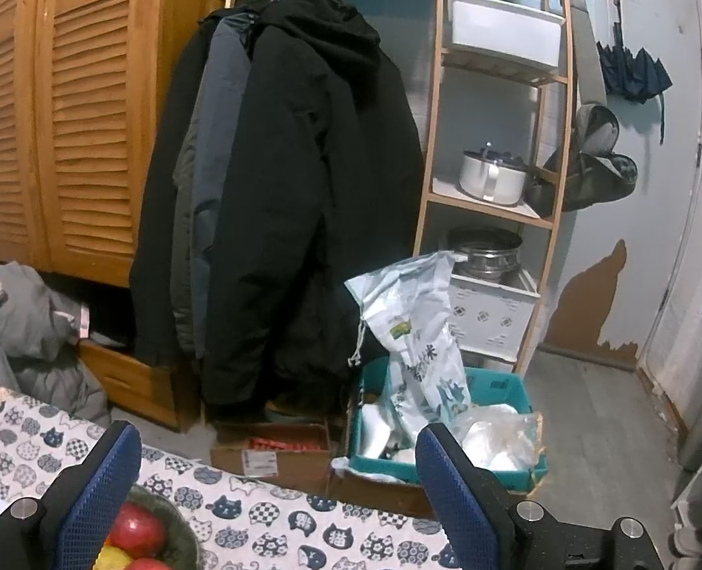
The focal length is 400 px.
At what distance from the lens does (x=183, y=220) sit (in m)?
0.628

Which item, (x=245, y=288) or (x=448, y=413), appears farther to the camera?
(x=448, y=413)

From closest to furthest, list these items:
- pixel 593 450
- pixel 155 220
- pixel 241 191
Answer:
pixel 241 191, pixel 155 220, pixel 593 450

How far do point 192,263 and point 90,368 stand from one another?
0.603 m

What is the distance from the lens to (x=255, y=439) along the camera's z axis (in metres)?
0.879

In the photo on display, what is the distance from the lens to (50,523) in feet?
0.171

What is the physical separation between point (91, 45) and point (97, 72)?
2.79 inches

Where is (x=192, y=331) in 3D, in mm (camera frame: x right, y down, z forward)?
(-296, 85, 705)

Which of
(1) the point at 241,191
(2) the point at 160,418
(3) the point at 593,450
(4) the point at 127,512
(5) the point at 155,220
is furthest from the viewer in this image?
(3) the point at 593,450

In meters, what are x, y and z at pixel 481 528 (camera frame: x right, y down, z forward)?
(0.031, 0.051, 0.071)

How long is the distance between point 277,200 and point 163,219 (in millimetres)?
222

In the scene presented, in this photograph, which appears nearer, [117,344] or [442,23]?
[442,23]

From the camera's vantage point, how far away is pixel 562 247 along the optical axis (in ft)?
3.475

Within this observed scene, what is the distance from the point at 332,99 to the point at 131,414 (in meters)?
0.979

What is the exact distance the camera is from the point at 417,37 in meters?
0.919

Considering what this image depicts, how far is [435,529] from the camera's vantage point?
0.436 meters

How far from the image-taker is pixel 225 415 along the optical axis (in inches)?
35.64

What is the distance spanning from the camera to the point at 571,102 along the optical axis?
677 millimetres

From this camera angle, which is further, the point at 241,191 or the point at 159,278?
the point at 159,278

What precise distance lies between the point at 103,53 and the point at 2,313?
623 millimetres

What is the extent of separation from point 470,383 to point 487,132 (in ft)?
2.131

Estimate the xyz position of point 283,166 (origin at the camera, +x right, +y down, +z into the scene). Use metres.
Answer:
(-0.101, -0.187, 0.602)

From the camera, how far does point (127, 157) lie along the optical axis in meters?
0.682
